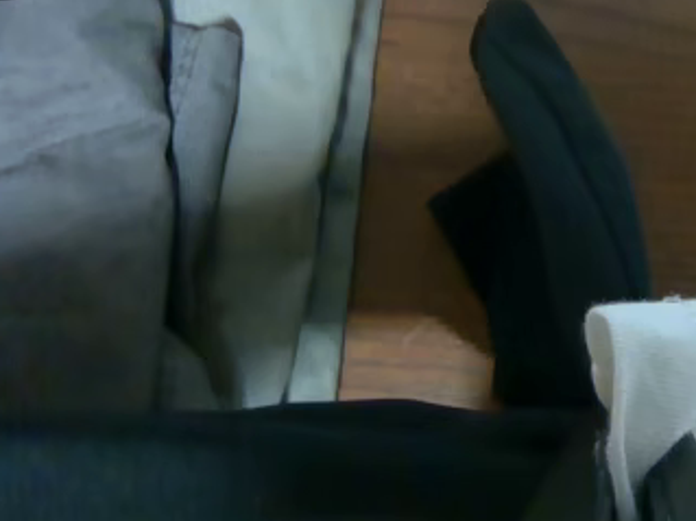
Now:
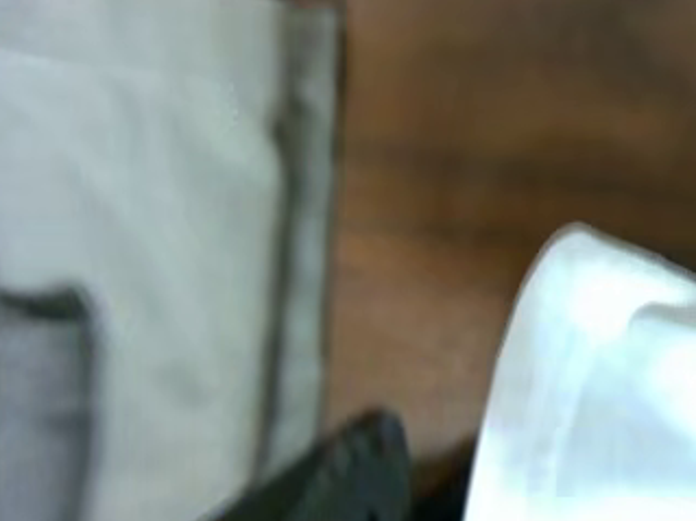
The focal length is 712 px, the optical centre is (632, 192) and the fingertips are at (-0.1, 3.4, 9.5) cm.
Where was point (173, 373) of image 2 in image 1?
[285, 72]
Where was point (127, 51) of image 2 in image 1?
out of view
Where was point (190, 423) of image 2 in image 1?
[296, 102]
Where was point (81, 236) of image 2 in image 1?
out of view
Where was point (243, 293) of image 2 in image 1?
[335, 25]
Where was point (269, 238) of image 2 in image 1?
out of view
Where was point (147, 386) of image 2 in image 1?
[272, 78]
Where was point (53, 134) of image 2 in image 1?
out of view
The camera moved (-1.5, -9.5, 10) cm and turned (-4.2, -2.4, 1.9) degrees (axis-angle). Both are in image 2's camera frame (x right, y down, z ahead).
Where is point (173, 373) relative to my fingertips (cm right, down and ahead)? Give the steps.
Same point in image 1: (285, 72)
Lens distortion: small
Without the rotation = (285, 72) rotated by (4.2, 2.4, -1.9) degrees = (312, 32)
Shift in y = 32 - 373 = -341 px
Pixels from centre = 32 - 192 = -160 px
Depth = (focal length * move down - pixels from centre * move ahead) / shift = (712 * (-9.5) - (-160) * 10) / (-341) = (-6764 - (-1600)) / (-341) = -5164 / (-341) = 15.1 cm
Right of the camera ≈ -9.9 cm
Down from the camera ≈ 3.9 cm
Offset = (right, down, depth) - fingertips = (-9.9, 3.9, 15.1) - (-0.1, 3.4, 9.5) = (-9.8, 0.5, 5.6) cm
Between the fingers? no
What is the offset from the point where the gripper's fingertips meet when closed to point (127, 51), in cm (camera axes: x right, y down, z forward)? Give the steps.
Same point in image 1: out of view, so can't triangulate
Estimated depth ≈ 14.4 cm
Right of the camera ≈ -10.4 cm
Down from the camera ≈ -2.9 cm
Offset = (right, down, depth) - fingertips = (-10.4, -2.9, 14.4) - (-0.1, 3.4, 9.5) = (-10.3, -6.3, 4.9) cm
Between the fingers? no
